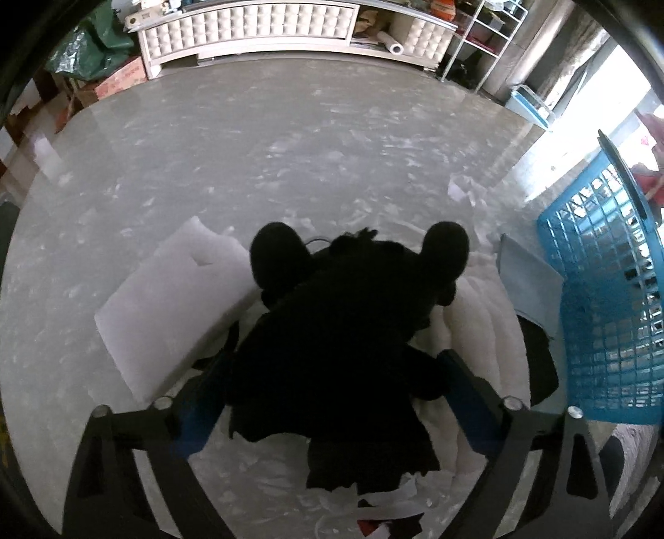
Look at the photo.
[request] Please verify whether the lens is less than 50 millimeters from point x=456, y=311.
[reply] nope
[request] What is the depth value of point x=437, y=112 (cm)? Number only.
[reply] 21.0
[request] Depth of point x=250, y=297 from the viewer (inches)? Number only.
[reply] 4.7
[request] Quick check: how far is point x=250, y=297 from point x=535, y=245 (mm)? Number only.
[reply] 225
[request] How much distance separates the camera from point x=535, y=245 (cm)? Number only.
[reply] 17.1
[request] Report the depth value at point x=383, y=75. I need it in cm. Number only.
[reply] 22.2
